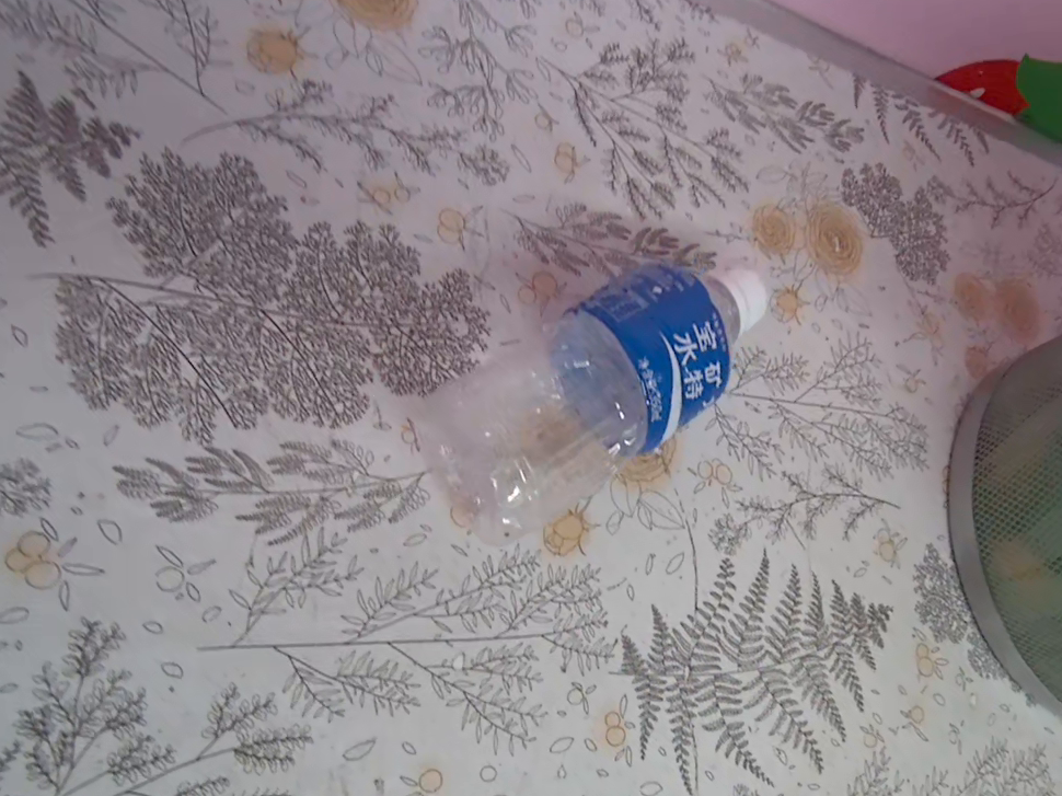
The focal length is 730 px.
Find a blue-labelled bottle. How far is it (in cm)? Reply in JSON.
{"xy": [589, 395], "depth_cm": 27.7}
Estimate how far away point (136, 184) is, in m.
0.28
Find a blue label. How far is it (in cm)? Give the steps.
Pixel: (655, 308)
Opposite edges: (633, 272), (694, 414)
Size in the image = √((694 − 633)² + (414 − 272)²) = 155 px
Real size ≈ 5.8 cm
Depth = focal length × real size / size in the image = 730 × 5.8 / 155 = 27.3 cm
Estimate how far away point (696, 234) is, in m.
0.38
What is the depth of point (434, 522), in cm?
29.9
